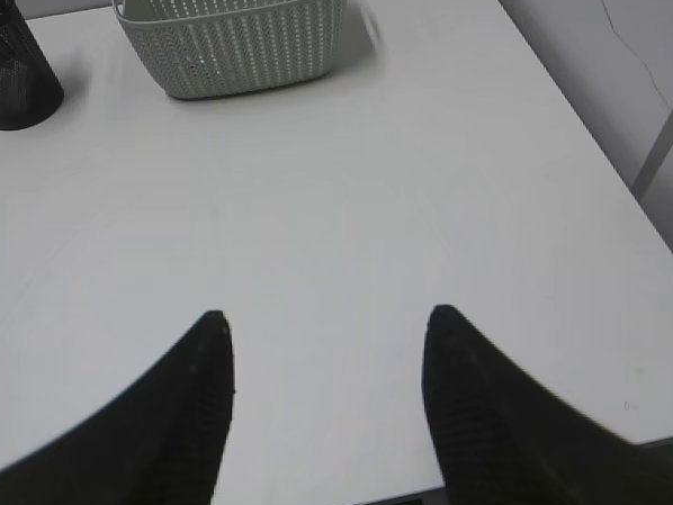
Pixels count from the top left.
Point 637,444 and point 203,472: which of them is farther from the lens? point 637,444
How much farther into the scene does point 602,278 lie than point 534,434 (mm)? Roughly is fine. 301 millimetres
closer one? point 227,408 / point 234,25 point 227,408
Depth reading at point 361,353 (mm)? Roughly is fine. 356 millimetres
What distance separates point 227,408 from point 637,444 (mm)? Roughly is fine. 286 millimetres
